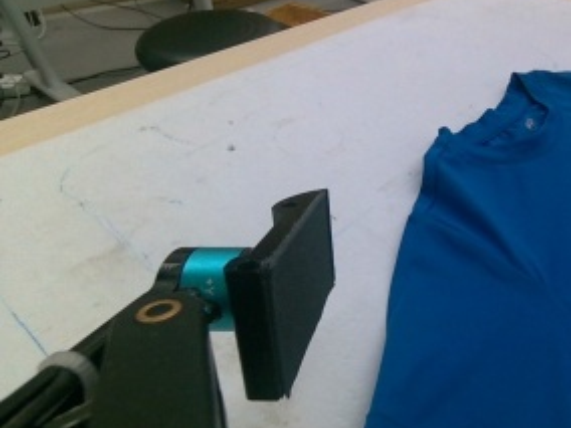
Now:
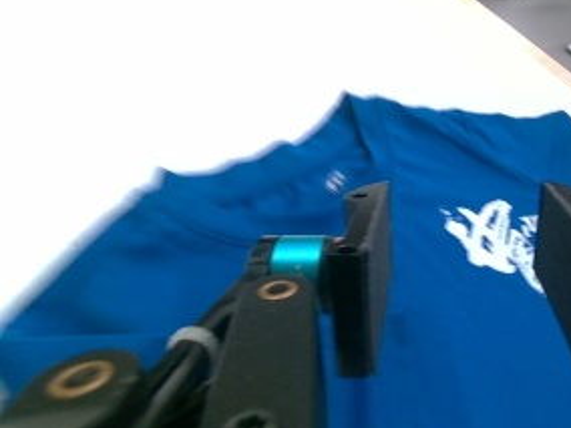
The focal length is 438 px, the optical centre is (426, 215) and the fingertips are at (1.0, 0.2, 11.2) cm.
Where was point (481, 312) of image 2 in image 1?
out of view
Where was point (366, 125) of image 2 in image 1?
[533, 90]
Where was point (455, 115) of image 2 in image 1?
out of view
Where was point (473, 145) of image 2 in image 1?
out of view
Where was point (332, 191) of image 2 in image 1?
[531, 129]
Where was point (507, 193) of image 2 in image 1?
out of view
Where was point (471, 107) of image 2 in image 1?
out of view
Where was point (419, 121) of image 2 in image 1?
[566, 80]
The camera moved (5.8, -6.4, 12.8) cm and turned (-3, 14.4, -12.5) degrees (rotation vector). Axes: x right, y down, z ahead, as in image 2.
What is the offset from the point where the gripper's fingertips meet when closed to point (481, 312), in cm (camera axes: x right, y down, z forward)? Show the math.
In image 1: out of view, so can't triangulate
Depth ≈ 22.4 cm
Right of the camera = (x − centre x) × depth / focal length = (481 − 426) × 22.4 / 438 = 2.8 cm
Down from the camera = (y − centre y) × depth / focal length = (312 − 215) × 22.4 / 438 = 5.0 cm
Offset = (right, down, depth) − fingertips = (2.8, 5.0, 22.4) − (1.0, 0.2, 11.2) = (1.8, 4.8, 11.2) cm
Between the fingers? no
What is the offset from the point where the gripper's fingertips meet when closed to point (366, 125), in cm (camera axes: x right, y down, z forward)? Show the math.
In image 1: (533, 90)
Lens distortion: small
With the camera's turn undone = (533, 90) rotated by (3, -14.4, 12.5) degrees = (449, 84)
Disparity in x = 449 − 366 = 83 px
Pixels from centre = 449 − 426 = 23 px
Depth = (focal length × move right − pixels from centre × move ahead) / disparity = (438 × 5.8 − 23 × 12.8) / 83 = (2540.4 − 294.4) / 83 = 2246 / 83 = 27.1 cm
Right of the camera = (x − centre x) × depth / focal length = (366 − 426) × 27.1 / 438 = -3.7 cm
Down from the camera = (y − centre y) × depth / focal length = (125 − 215) × 27.1 / 438 = -5.6 cm
Offset = (right, down, depth) − fingertips = (-3.7, -5.6, 27.1) − (1.0, 0.2, 11.2) = (-4.7, -5.8, 15.9) cm
Between the fingers? no
